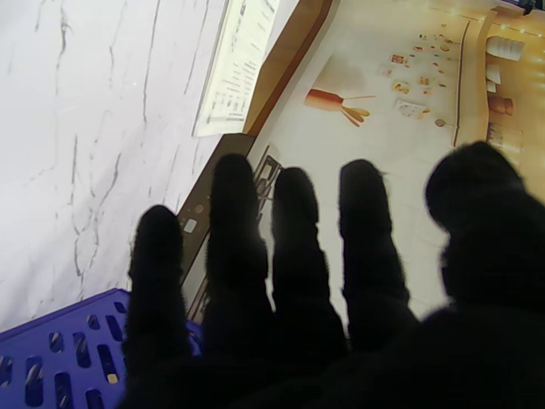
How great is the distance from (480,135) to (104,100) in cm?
66.4

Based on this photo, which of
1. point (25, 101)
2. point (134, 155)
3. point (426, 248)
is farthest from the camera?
point (426, 248)

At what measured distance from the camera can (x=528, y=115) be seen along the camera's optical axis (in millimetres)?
625

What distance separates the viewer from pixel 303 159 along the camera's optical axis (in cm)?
62.3

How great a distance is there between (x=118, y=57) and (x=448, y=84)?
2.257ft

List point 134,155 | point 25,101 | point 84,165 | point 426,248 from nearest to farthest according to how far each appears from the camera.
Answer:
point 25,101
point 84,165
point 134,155
point 426,248

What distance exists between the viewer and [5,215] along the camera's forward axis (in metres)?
0.18

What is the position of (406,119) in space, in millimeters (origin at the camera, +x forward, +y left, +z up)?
(647, -274, 176)

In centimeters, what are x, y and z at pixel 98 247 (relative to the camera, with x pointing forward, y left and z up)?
(29.6, 17.1, -4.3)

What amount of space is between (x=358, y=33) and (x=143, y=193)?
669mm

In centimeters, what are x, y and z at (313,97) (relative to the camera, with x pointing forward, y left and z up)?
(67.5, -8.8, 23.1)

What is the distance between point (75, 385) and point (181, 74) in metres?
0.28

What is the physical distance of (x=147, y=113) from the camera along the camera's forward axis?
28.4 centimetres

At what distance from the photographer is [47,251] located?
23.0cm

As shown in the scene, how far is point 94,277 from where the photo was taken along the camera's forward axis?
0.31 metres

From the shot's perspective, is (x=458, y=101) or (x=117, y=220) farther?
(x=458, y=101)

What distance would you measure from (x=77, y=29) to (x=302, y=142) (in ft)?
1.61

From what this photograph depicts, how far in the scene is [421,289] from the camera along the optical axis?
1.737 feet

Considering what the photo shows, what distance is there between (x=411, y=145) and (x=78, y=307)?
0.61 m

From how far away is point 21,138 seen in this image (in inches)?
6.73

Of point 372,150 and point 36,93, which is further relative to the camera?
point 372,150

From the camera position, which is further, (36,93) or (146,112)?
(146,112)

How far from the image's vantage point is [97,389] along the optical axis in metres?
0.20
